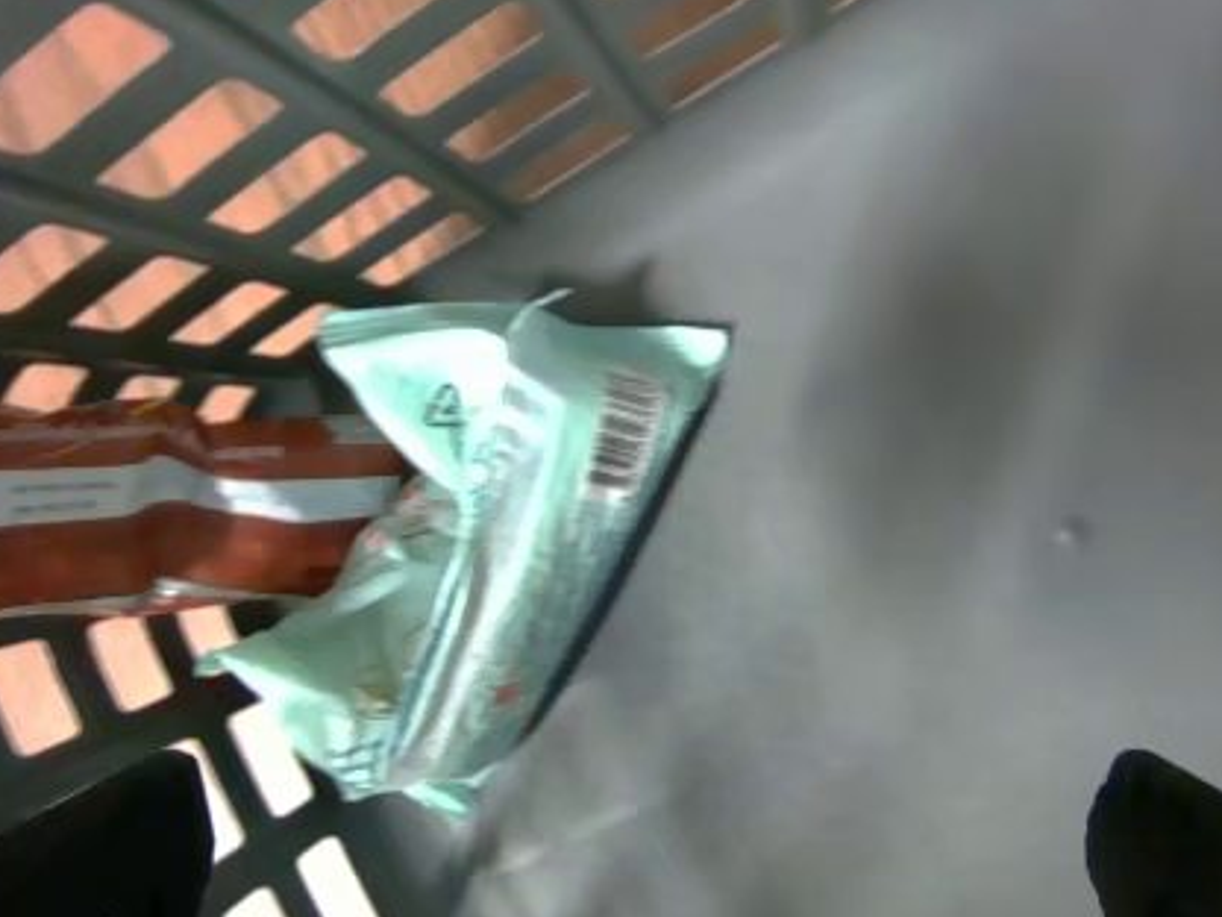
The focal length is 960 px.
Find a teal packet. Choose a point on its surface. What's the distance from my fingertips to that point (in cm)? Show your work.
Where the fingertips would meet: at (634, 803), depth ≈ 9.5 cm
Teal packet: at (536, 407), depth ≈ 18.1 cm
Forward = object depth - fingertip depth = 18.1 - 9.5 = 8.6 cm
Right of the fingertips ≈ -2.0 cm
Down from the fingertips ≈ -4.5 cm
Straight-line distance = sqrt(forward^2 + right^2 + down^2) = sqrt(8.6^2 + (-2.0)^2 + (-4.5)^2) = 9.9 cm
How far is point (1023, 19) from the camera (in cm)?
19.4
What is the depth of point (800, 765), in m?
0.218
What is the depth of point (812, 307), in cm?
21.0
